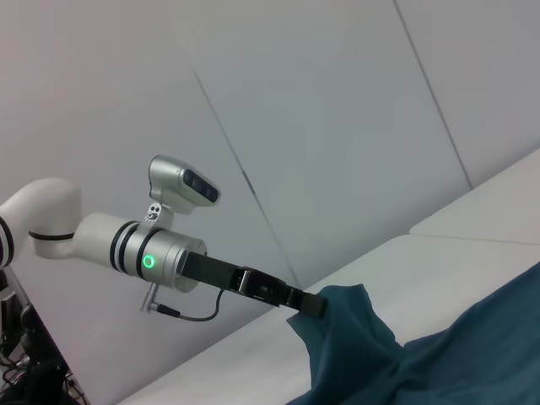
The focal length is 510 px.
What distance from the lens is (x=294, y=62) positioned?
91.6cm

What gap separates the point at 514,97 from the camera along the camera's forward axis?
102.0 cm

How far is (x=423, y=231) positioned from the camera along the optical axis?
2.926 ft

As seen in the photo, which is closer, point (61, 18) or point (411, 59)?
point (61, 18)

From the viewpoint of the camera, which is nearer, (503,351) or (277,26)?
(503,351)

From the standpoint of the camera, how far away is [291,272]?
0.955m

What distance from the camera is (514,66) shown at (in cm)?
101.1

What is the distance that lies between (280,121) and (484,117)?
412 millimetres

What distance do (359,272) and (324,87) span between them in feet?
1.121

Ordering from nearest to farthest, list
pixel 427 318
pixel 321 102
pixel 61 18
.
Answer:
pixel 427 318 < pixel 61 18 < pixel 321 102

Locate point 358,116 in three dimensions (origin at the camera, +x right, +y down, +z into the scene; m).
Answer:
(0.156, -0.166, 0.956)

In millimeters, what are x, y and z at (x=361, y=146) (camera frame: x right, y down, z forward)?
(164, -111, 964)

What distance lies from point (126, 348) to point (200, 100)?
17.42 inches

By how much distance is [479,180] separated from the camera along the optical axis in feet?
3.367

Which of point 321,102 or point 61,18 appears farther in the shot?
point 321,102

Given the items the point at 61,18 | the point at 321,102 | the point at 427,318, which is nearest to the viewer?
the point at 427,318

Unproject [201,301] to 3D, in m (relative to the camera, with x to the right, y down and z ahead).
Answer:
(-0.131, 0.173, 0.914)

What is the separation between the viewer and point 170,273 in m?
0.510

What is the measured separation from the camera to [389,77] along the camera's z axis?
96.1 cm

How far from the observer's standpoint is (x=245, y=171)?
91.8 cm

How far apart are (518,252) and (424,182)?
0.372 metres

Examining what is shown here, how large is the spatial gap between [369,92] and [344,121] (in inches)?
2.79

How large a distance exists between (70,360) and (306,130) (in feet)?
1.862
